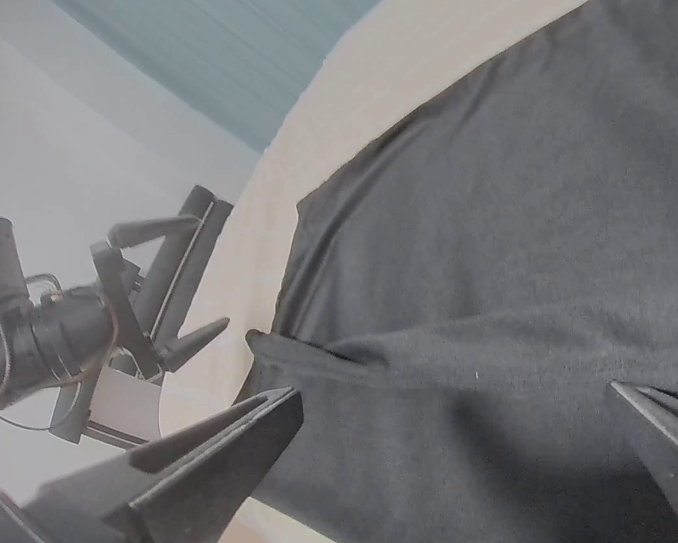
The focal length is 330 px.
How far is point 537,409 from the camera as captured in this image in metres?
0.10

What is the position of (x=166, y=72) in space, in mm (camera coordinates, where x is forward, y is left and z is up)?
(2002, 1244, 1253)

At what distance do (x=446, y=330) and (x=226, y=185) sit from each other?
2490 mm

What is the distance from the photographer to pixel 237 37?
1.67m

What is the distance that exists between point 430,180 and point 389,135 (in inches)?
3.79

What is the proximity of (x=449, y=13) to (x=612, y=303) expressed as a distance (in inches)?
18.07

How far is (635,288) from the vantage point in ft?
0.28

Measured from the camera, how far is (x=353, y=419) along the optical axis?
0.569ft

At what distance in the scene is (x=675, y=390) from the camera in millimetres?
60

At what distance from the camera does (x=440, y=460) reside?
0.12 meters

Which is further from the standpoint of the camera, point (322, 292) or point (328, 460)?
point (322, 292)

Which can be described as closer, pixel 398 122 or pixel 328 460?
pixel 328 460

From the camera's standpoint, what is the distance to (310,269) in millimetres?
299

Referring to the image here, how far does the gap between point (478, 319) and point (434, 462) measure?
0.06 m

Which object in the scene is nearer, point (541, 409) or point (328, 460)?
point (541, 409)

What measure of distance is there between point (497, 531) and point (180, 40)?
2450 mm

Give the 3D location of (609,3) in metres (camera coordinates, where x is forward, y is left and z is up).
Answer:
(0.128, -0.168, 0.179)

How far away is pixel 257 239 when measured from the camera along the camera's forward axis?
21.02 inches

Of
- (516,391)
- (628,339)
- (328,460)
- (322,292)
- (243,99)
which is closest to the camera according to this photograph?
(628,339)

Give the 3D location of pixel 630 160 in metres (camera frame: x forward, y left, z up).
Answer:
(0.099, -0.120, 0.045)

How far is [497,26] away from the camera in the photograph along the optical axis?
23.9cm

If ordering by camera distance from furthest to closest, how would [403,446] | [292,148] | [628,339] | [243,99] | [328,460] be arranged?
[243,99] → [292,148] → [328,460] → [403,446] → [628,339]

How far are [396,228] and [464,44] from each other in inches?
8.82
